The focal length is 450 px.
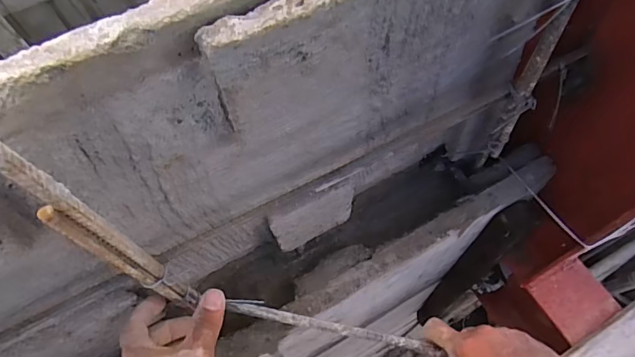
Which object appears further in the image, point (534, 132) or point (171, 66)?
point (534, 132)

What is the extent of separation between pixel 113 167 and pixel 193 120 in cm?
5.8

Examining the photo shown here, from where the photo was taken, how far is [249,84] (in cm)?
25.5

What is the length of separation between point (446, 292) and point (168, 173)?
0.775m

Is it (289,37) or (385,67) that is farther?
(385,67)

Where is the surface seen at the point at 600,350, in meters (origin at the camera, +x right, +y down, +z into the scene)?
(0.390, 0.237, 0.621)

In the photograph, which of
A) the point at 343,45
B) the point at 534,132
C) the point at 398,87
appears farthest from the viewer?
the point at 534,132

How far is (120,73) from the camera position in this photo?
237 mm

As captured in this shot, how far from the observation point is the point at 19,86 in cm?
21.7

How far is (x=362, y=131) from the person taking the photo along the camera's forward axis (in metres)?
0.431

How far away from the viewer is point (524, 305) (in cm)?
85.5

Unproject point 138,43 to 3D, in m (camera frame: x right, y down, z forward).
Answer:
(-0.092, -0.069, 0.230)

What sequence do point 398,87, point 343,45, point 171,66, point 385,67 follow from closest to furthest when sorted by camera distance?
point 171,66
point 343,45
point 385,67
point 398,87

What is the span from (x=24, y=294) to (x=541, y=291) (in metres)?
0.692

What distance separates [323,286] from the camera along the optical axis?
0.520m

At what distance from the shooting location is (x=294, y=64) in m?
0.262

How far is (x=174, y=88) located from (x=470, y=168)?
0.433 meters

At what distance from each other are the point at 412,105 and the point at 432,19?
0.116 metres

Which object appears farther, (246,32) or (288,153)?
(288,153)

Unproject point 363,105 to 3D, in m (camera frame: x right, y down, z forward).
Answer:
(0.040, -0.064, 0.393)

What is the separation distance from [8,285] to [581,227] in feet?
2.237

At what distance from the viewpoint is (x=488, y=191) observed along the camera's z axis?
0.565 meters

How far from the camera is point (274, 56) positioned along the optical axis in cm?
24.8
